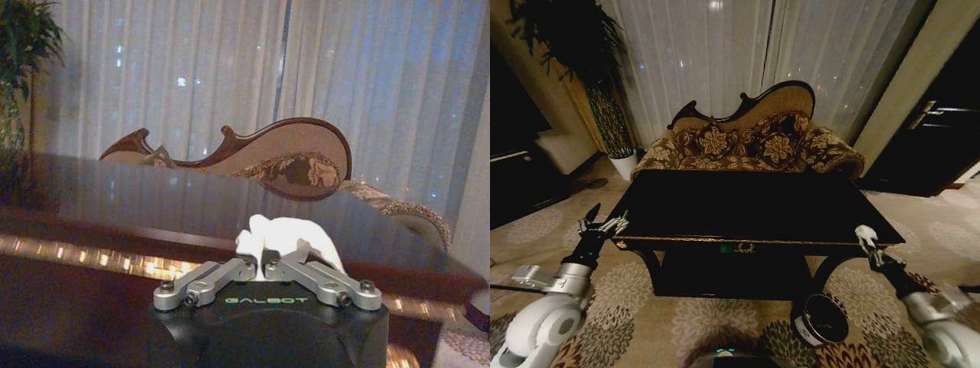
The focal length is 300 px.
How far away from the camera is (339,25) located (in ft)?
7.93

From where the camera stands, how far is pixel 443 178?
244.7 centimetres

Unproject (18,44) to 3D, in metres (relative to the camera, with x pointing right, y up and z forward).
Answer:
(-1.359, 0.865, 1.811)

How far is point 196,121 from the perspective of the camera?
2589mm

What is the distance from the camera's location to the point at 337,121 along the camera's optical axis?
2.50 m

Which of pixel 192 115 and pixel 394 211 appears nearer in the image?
pixel 394 211

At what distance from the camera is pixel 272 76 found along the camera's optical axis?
8.141ft

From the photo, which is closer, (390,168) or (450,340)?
(450,340)

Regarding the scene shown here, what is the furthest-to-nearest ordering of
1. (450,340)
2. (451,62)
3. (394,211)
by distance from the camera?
(451,62)
(450,340)
(394,211)

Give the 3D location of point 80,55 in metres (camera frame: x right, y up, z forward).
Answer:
(-1.407, 1.140, 2.595)

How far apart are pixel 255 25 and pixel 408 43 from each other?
1.24m

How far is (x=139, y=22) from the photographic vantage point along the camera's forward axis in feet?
8.25

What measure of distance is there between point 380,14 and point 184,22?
1.59 metres

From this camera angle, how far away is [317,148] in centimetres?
187.2

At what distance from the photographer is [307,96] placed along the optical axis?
8.196 feet

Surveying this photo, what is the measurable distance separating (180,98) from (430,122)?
6.816 feet

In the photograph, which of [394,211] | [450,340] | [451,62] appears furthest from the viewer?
[451,62]

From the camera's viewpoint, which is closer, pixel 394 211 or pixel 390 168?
pixel 394 211

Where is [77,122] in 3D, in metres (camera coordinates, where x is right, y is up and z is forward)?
(-1.473, 0.565, 2.672)

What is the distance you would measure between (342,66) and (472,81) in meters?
1.03

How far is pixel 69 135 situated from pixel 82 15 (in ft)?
3.39

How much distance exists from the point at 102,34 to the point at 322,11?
1861 millimetres

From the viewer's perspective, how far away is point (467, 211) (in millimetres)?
1941
